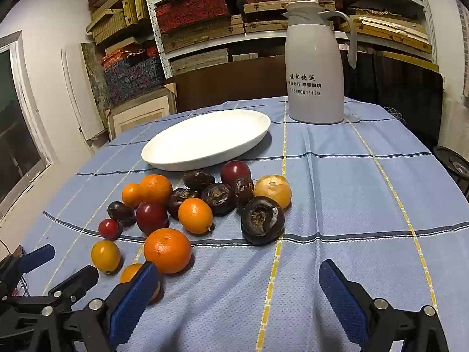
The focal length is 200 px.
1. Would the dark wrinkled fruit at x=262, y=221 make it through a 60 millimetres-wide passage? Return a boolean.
True
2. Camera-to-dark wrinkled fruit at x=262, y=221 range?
About 187 millimetres
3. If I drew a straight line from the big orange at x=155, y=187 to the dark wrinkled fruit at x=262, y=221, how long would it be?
About 142 millimetres
